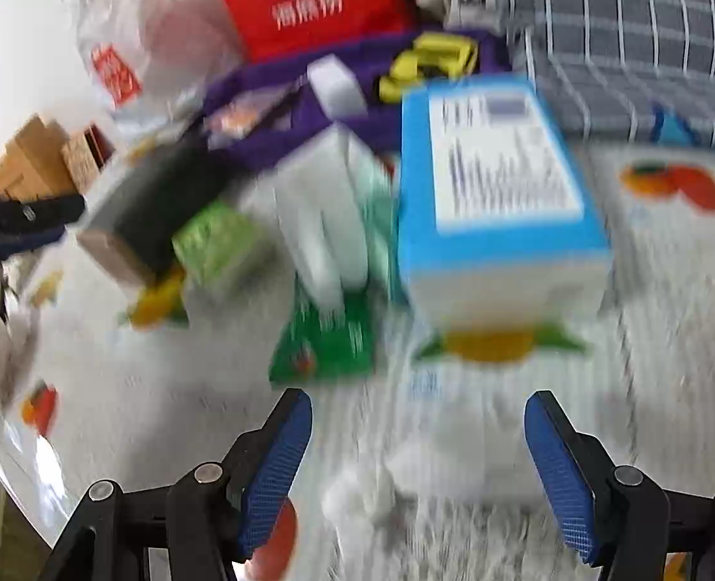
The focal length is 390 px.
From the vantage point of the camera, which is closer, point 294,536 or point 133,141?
point 294,536

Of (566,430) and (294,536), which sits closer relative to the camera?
(566,430)

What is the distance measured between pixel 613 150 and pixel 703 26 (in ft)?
0.781

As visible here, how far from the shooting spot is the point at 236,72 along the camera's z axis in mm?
459

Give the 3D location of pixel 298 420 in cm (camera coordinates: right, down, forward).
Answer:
(-1.7, 3.6, 10.5)

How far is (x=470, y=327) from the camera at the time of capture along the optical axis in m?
0.182

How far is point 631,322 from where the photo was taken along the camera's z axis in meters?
0.161

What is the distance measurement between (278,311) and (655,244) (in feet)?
0.755

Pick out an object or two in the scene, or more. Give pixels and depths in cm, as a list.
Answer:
- blue box [497, 200]: 15.7 cm

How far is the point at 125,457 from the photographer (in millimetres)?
205

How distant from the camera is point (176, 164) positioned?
28.4 centimetres

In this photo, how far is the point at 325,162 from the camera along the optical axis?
0.707ft

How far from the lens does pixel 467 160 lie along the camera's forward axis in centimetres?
17.7

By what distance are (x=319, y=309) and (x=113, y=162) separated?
544 mm

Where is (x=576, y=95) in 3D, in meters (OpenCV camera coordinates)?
(0.165, -0.156, 0.245)

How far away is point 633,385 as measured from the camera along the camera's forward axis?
144 mm

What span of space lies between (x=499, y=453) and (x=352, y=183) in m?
0.156

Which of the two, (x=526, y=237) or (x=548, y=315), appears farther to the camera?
(x=548, y=315)
